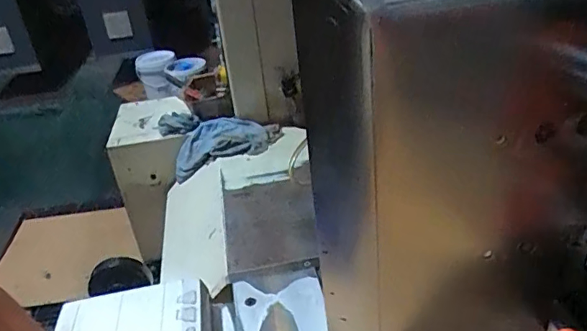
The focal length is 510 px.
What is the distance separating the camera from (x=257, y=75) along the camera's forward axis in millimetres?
1358

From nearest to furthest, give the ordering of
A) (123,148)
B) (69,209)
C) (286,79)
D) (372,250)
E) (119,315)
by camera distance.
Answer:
1. (372,250)
2. (119,315)
3. (286,79)
4. (123,148)
5. (69,209)

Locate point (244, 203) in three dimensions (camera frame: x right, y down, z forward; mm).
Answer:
(-112, 87, 1150)

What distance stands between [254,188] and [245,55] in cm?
39.5

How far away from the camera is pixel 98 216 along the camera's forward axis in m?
2.584

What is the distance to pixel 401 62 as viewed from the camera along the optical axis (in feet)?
1.473

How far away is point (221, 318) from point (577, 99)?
2.029 ft

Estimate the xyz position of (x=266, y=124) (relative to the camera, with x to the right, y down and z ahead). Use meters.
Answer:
(-0.076, -0.116, 1.424)

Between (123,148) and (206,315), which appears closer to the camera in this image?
(206,315)

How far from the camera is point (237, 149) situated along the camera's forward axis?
1.349 meters

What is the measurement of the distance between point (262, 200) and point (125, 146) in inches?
22.47

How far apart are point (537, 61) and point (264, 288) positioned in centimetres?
61.0

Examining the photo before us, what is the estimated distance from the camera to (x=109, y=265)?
39.73 inches

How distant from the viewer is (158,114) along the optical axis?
150.2 cm

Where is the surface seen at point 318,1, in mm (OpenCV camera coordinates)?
(20, -130, 401)

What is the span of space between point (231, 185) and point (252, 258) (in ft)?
0.844

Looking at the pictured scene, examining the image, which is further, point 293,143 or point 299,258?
point 293,143

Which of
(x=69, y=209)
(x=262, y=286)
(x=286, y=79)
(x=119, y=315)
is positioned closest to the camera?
(x=119, y=315)

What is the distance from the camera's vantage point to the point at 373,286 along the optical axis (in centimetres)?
49.5

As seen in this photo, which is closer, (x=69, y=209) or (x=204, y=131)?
(x=204, y=131)

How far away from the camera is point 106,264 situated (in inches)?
39.86

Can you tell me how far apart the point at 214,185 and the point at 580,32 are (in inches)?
37.85

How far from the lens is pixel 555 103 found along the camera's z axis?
1.697 feet
